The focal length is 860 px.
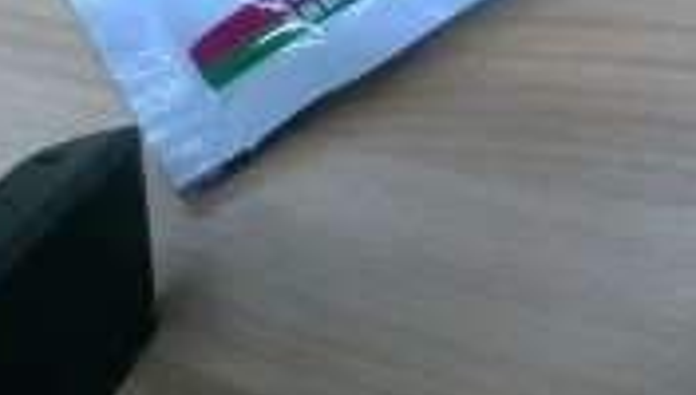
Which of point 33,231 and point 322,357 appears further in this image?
point 322,357

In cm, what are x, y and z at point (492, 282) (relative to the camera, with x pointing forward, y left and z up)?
(10.3, -1.7, -1.0)

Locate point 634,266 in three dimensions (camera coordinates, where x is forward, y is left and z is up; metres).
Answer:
(0.103, -0.035, -0.008)

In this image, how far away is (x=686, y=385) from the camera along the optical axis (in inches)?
3.81

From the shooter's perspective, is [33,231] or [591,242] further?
[591,242]

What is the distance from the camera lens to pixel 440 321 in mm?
102

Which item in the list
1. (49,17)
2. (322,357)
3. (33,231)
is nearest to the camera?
(33,231)

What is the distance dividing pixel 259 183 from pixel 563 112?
0.041 metres

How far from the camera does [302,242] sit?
107 millimetres

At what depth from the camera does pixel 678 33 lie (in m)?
0.116

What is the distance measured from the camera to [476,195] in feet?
0.354

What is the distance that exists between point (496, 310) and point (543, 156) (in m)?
0.022

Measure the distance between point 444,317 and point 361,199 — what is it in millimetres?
18

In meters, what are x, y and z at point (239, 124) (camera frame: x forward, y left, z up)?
(0.109, 0.013, 0.009)

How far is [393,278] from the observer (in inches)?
4.11

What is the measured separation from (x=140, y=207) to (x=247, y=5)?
0.127 ft

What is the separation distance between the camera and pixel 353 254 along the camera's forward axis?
10.6cm

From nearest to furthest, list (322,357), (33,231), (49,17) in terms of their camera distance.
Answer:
(33,231) < (322,357) < (49,17)

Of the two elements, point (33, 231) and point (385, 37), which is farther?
point (385, 37)

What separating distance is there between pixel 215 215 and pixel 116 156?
2.8 cm

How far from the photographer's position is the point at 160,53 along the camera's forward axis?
115 mm

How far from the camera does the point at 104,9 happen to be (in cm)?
11.8
